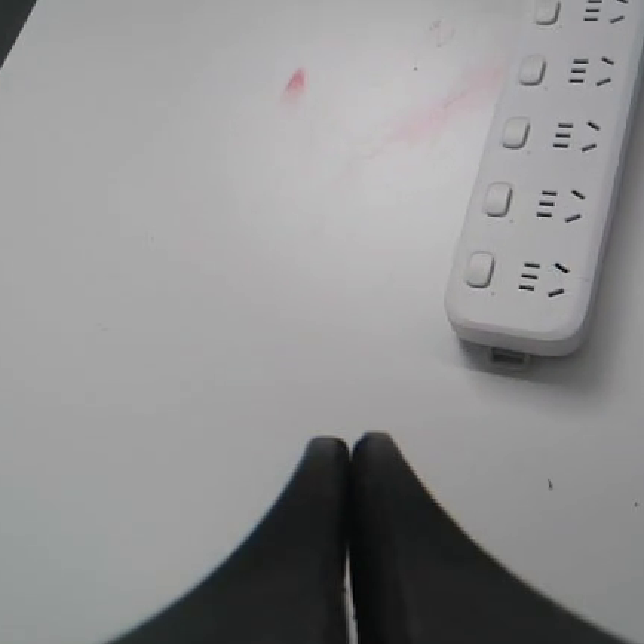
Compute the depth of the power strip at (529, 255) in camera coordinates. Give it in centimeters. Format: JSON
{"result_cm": 37.2}
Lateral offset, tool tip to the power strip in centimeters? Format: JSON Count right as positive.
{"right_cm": 9.3}
